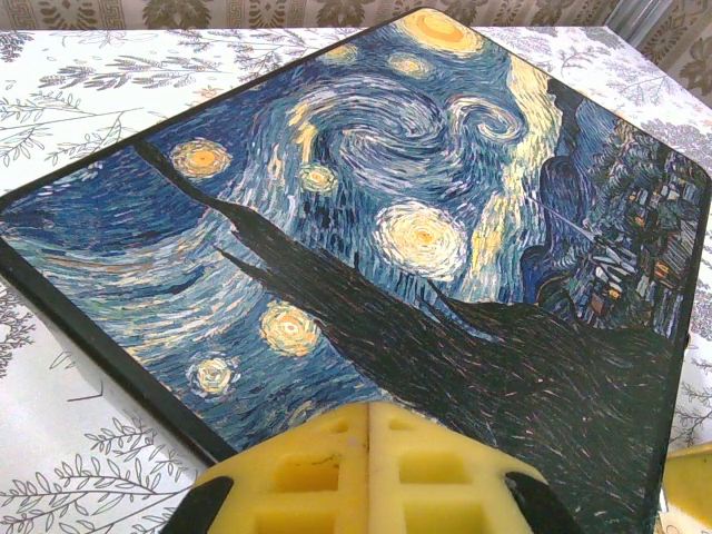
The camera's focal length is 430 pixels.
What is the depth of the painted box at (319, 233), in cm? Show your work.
True size ≈ 21.4 cm
Opposite edges: (41, 180), (691, 305)
Size in pixels = √((691 − 41)² + (305 − 180)²) = 662 px
Distance from the camera = focal length × true size / size in pixels = 430 × 21.4 / 662 = 13.9 cm
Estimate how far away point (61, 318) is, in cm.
10.1
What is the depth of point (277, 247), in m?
0.126
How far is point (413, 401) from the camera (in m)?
0.109
